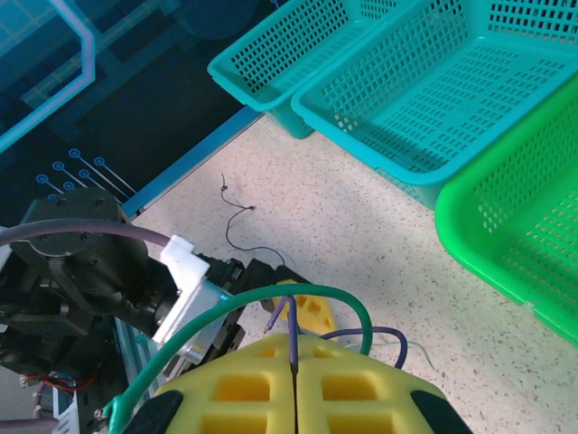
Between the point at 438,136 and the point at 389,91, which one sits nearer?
the point at 438,136

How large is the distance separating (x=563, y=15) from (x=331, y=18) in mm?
400

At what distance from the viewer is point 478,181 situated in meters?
0.310

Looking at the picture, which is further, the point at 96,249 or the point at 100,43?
the point at 100,43

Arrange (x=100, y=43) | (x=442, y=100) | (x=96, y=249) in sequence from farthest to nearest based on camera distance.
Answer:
(x=100, y=43) > (x=442, y=100) > (x=96, y=249)

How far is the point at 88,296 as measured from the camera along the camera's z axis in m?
0.257

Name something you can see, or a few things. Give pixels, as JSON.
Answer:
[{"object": "purple strand", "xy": [290, 321]}]

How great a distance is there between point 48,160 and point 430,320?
654 millimetres

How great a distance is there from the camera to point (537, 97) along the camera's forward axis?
305 millimetres

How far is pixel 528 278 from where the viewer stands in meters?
0.326

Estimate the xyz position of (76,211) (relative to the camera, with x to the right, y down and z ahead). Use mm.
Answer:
(-147, -7, 240)

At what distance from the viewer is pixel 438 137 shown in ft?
1.518

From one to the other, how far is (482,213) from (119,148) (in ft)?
2.029

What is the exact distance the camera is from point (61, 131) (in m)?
0.601

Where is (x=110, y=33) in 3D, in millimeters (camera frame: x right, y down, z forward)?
(-289, -302, 563)

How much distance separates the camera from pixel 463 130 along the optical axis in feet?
1.483

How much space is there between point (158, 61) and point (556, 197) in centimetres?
62.6

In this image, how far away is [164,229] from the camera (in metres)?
0.603
